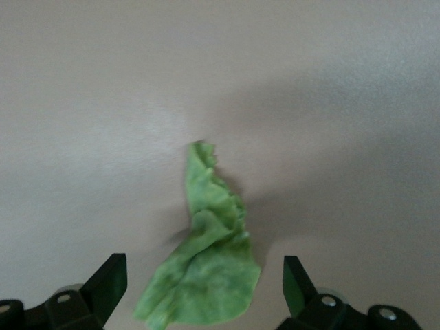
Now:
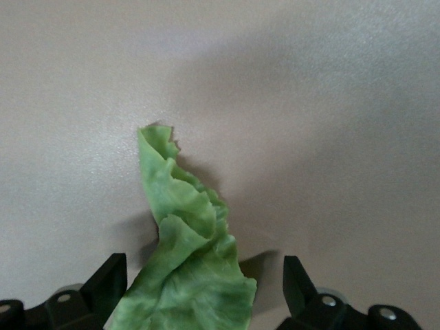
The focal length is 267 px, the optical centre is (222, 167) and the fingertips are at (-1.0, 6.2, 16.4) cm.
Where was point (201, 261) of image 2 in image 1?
[222, 248]
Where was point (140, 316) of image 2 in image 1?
[169, 284]
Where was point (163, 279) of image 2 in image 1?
[191, 257]
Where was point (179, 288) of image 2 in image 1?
[201, 267]
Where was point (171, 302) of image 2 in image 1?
[193, 278]
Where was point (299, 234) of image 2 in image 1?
[304, 234]
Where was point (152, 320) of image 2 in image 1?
[176, 290]
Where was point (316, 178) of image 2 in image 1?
[324, 191]
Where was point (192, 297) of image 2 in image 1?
[208, 277]
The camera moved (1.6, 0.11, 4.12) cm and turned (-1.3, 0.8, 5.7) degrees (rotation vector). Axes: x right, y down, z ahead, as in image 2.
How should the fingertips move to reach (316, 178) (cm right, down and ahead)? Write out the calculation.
In image 1: (324, 191)
Lens distortion: small
With the camera's turn undone = (324, 191) rotated by (1.3, -0.8, -5.7) degrees = (321, 175)
Disparity in x = 321 − 316 = 5 px, too small to triangulate
Depth by eye ≈ 14.7 cm
Right of the camera = (x − centre x) × depth ÷ focal length = (316 − 222) × 14.7 ÷ 267 = 5.2 cm
Down from the camera = (y − centre y) × depth ÷ focal length = (178 − 167) × 14.7 ÷ 267 = 0.6 cm
Offset = (right, down, depth) − fingertips = (5.2, 0.6, 14.7) − (-1.0, 6.2, 16.4) = (6.2, -5.6, -1.7) cm
If I closed now, would that point be between the fingertips? no
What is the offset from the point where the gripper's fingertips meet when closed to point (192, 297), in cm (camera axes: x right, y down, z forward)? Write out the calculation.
In image 1: (208, 277)
Lens distortion: small
With the camera's turn undone = (208, 277) rotated by (1.3, -0.8, -5.7) degrees = (215, 271)
Disparity in y = 271 − 297 = -26 px
Pixels from centre = 271 − 167 = 104 px
Depth = (focal length × move down − pixels from centre × move ahead) ÷ disparity = (267 × 0.11 − 104 × 4.12) ÷ (-26) = (29.37 − 428.48) ÷ (-26) = -399.11 ÷ (-26) = 15.4 cm
Right of the camera = (x − centre x) × depth ÷ focal length = (192 − 222) × 15.4 ÷ 267 = -1.7 cm
Down from the camera = (y − centre y) × depth ÷ focal length = (297 − 167) × 15.4 ÷ 267 = 7.5 cm
Offset = (right, down, depth) − fingertips = (-1.7, 7.5, 15.4) − (-1.0, 6.2, 16.4) = (-0.7, 1.3, -1.0) cm
If I closed now, would that point be between the fingertips? maybe
